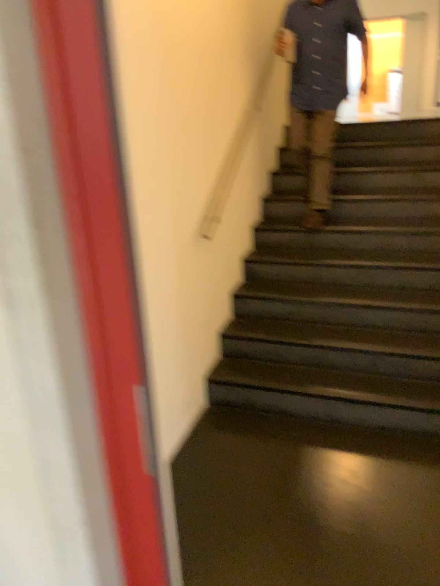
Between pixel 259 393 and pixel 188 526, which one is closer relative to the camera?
pixel 188 526

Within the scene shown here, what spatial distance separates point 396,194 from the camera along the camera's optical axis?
11.5 feet

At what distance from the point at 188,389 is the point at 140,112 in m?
1.38

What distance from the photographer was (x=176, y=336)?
2.34m

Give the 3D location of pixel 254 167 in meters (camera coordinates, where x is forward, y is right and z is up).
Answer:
(3.44, 0.25, 0.85)

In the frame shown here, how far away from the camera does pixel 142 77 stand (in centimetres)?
186

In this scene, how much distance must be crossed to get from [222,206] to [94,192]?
81.3 inches

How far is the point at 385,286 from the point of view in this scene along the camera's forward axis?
10.0ft

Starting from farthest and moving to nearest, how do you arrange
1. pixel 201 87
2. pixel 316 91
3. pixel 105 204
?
1. pixel 316 91
2. pixel 201 87
3. pixel 105 204

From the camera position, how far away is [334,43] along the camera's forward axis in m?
3.09

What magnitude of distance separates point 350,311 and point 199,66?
165 centimetres

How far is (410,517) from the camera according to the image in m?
1.98

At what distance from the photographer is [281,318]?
10.1 ft

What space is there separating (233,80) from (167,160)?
1.07 meters

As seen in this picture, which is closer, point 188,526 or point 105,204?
point 105,204

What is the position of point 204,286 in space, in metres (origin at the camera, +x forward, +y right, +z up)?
(2.69, -0.08, 0.00)

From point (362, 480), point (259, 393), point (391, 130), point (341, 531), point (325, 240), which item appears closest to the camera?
point (341, 531)

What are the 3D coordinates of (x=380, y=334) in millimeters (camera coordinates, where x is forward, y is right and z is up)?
(2840, 945, -279)

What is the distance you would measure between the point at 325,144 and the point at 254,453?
2060 millimetres

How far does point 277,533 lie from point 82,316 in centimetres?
150

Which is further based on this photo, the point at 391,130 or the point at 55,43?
the point at 391,130

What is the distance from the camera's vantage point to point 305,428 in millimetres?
2598

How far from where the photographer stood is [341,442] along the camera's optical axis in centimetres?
247
